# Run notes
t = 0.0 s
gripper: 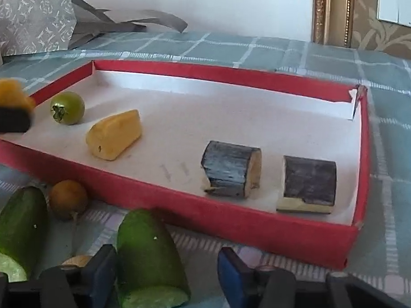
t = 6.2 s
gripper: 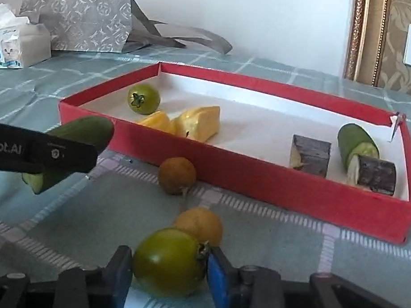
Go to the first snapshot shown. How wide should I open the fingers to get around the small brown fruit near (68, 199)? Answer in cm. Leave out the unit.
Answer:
2.8
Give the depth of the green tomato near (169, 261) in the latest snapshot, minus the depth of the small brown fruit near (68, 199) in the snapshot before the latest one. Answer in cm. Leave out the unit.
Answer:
-8.4
